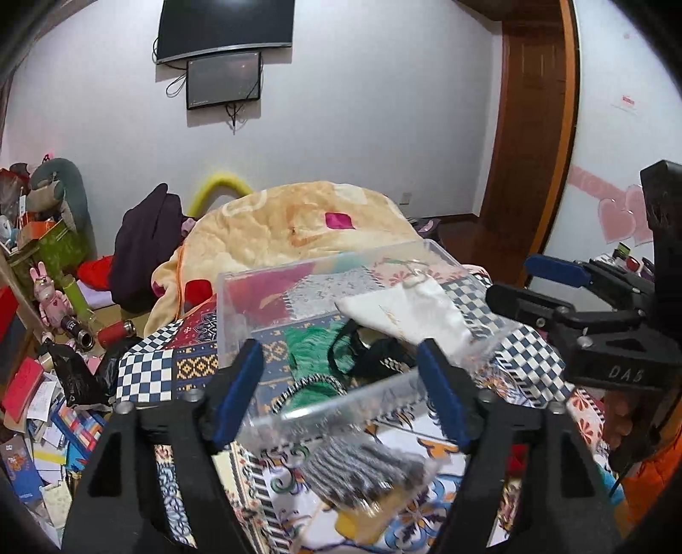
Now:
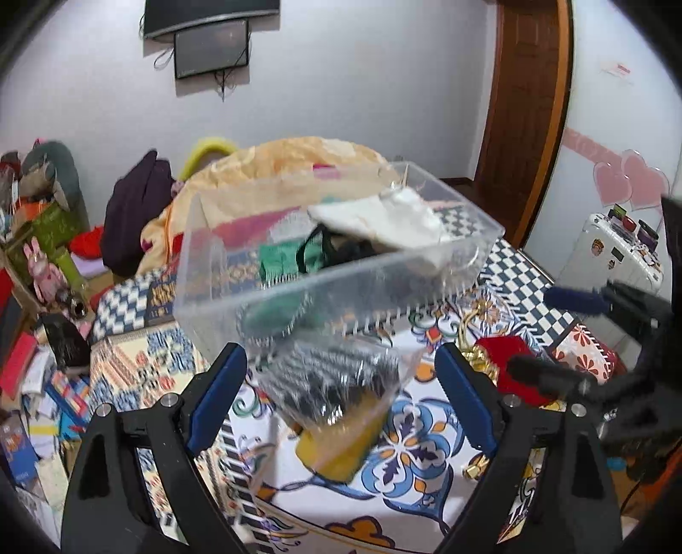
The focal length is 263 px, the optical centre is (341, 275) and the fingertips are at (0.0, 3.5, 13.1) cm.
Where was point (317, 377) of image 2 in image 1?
[358, 478]
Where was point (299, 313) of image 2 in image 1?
[333, 413]
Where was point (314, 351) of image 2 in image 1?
[351, 450]
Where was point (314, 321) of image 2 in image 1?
[345, 416]
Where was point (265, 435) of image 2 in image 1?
[302, 509]
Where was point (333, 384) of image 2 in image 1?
[373, 486]
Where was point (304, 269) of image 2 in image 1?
[333, 364]
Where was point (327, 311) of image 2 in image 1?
[357, 409]
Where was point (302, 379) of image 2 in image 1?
[345, 479]
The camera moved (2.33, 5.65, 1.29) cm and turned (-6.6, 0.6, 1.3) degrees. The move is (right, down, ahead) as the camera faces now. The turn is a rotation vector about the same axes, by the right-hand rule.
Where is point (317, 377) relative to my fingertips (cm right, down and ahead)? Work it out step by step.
Same point in image 1: (358, 478)
Lens distortion: too large to triangulate
Depth ≈ 12.3 cm
Right of the camera ≈ -1.2 cm
Down from the camera ≈ 5.1 cm
Offset = (right, down, depth) − fingertips = (-1.2, 5.1, 12.3) − (0.0, 3.5, 13.1) = (-1.2, 1.6, -0.8) cm
Between the fingers? maybe
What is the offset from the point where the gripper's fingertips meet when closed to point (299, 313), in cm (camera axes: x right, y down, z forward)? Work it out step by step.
Same point in image 1: (333, 413)
Lens distortion: too large to triangulate
Depth ≈ 16.7 cm
Right of the camera = (x − centre x) × depth ÷ focal length = (299 − 341) × 16.7 ÷ 263 = -2.7 cm
Down from the camera = (y − centre y) × depth ÷ focal length = (313 − 275) × 16.7 ÷ 263 = 2.4 cm
Offset = (right, down, depth) − fingertips = (-2.7, 2.4, 16.7) − (0.0, 3.5, 13.1) = (-2.7, -1.1, 3.6) cm
Between the fingers? no
